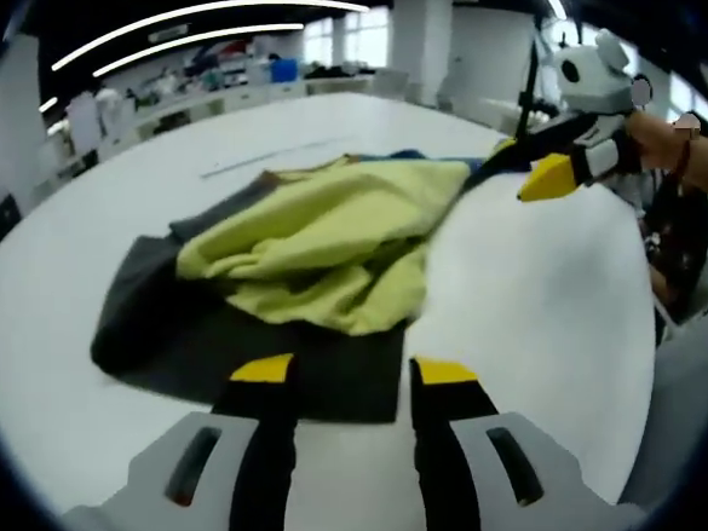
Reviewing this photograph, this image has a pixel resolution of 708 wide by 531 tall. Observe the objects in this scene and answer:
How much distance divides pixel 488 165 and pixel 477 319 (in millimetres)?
155

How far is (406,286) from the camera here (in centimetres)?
16.3

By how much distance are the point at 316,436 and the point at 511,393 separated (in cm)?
11.0

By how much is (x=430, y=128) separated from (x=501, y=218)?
38.0 centimetres

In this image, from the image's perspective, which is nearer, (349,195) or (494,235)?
(349,195)

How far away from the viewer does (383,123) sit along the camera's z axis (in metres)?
0.53

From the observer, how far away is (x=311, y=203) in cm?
17.7

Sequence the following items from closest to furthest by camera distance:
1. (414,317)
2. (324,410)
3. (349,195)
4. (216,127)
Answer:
1. (324,410)
2. (414,317)
3. (349,195)
4. (216,127)

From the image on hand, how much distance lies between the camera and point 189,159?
386mm

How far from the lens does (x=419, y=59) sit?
300.1 cm

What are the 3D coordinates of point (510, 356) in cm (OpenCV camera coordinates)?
(9.8, 5.9, 13.4)

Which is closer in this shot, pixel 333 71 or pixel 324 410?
pixel 324 410

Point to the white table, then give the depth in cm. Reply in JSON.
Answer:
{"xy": [535, 317], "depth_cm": 15.3}

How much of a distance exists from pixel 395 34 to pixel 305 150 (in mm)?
4708

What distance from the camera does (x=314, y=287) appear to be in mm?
160

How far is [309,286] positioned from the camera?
0.16 metres

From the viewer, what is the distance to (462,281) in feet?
0.59

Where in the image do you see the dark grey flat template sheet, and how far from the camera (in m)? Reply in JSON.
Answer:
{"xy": [160, 330], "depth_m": 0.133}

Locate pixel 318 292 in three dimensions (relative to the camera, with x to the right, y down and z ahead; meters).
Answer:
(-0.022, 0.017, 0.158)
